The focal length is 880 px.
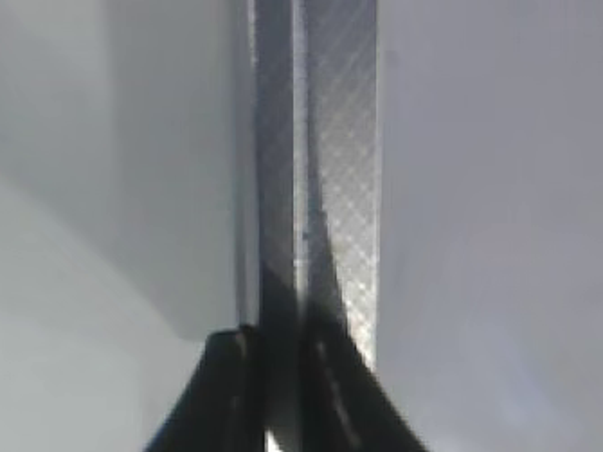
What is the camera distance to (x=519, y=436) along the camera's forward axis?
0.193 m

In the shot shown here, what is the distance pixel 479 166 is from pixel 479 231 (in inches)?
0.59

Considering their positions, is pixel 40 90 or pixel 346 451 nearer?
pixel 346 451

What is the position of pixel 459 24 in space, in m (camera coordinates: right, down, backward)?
(0.027, -0.034, -0.150)

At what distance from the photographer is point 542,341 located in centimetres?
18.4

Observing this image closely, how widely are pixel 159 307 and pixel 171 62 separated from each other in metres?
0.047

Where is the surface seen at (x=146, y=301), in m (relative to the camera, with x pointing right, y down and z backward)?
(-0.029, 0.014, -0.165)

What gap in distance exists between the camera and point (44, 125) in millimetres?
146

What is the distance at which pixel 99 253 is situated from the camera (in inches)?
6.24

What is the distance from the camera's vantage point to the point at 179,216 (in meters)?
0.158

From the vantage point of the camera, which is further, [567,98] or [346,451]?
[567,98]

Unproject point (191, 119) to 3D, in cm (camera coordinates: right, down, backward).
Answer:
(-1.9, -1.8, -15.1)

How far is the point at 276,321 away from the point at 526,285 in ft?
0.210

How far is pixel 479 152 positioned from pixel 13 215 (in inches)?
3.30

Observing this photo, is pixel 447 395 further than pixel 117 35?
Yes

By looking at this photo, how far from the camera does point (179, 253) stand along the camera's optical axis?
16.2 cm

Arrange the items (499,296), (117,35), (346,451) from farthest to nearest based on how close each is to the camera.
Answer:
(499,296)
(117,35)
(346,451)

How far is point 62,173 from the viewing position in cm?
15.1

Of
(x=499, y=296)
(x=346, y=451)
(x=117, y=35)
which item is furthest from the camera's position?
(x=499, y=296)

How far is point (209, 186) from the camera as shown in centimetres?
15.7

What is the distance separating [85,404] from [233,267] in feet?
0.131

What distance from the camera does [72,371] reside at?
6.61 inches

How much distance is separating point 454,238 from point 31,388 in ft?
0.280
